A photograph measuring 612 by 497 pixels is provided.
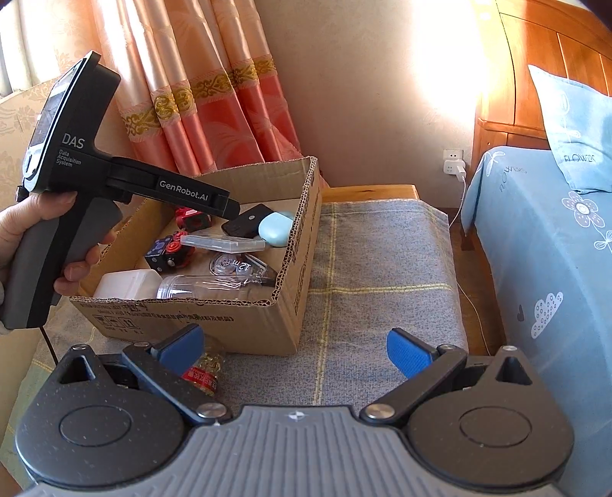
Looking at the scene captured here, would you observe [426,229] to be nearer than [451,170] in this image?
Yes

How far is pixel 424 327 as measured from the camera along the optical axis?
9.18 inches

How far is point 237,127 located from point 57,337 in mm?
601

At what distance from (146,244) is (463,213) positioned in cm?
95.4

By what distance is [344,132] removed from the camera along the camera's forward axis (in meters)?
0.96

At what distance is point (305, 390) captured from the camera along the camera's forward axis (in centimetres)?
21.4

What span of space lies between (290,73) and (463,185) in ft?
2.65

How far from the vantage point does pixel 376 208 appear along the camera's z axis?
0.37 m

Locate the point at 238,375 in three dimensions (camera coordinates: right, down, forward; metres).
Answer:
(-0.051, 0.100, 0.235)

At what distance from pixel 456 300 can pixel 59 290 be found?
13.37 inches

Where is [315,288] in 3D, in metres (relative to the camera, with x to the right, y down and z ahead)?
(0.020, 0.027, 0.293)

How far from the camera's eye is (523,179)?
542 millimetres

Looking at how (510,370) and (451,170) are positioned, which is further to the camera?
(451,170)

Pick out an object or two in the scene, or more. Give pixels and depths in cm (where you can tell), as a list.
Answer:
- white tub [126,285]: 26.9 cm
- grey cloth [383,268]: 29.5 cm
- red label [202,379]: 19.9 cm
- clear jar [207,287]

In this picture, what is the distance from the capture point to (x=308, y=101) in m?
0.89

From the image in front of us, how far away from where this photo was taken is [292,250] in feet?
0.73

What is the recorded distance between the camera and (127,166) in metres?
0.13

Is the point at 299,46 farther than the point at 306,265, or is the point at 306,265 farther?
the point at 299,46
